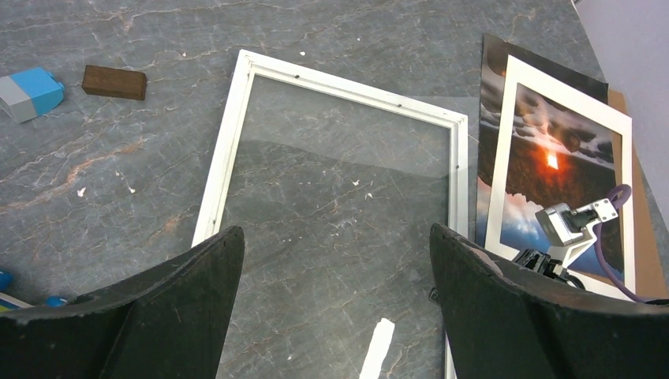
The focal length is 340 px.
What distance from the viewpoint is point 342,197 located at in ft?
1.48

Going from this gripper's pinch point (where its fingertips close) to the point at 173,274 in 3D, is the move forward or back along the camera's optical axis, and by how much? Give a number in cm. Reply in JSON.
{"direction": "back", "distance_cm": 5.7}

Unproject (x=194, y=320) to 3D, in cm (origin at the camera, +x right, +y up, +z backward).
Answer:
(-4.2, -3.8, -9.8)

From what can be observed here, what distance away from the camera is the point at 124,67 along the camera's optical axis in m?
0.41

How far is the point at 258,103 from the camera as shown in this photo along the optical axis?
0.45m

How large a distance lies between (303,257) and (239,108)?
0.20m

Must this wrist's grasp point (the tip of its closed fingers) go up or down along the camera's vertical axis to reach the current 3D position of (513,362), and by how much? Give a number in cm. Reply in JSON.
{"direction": "down", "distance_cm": 2.1}

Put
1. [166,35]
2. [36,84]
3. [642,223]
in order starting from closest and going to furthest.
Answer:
[36,84]
[166,35]
[642,223]

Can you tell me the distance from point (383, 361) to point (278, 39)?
1.471 ft

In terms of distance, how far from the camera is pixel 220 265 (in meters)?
0.12

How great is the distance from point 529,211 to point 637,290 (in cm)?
24.1

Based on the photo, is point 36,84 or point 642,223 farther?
point 642,223

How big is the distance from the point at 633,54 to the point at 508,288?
2.843ft

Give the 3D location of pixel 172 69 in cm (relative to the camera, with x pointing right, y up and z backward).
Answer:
(-21.0, 15.2, -42.5)

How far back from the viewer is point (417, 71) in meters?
0.54

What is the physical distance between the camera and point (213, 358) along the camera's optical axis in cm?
11.2

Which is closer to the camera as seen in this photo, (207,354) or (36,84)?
(207,354)

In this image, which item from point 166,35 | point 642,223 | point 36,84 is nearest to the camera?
point 36,84

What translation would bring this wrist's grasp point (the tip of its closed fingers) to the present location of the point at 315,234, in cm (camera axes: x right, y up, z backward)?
(-2.9, -3.5, -27.6)

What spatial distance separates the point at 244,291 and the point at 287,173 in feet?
0.50

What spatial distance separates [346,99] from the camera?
48.8 cm

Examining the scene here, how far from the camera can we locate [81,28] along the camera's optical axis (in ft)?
1.33

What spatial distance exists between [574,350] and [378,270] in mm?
388

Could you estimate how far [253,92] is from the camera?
44.7cm

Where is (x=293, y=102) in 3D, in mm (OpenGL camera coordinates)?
(-63, 120, -463)

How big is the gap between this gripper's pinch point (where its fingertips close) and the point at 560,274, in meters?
0.27
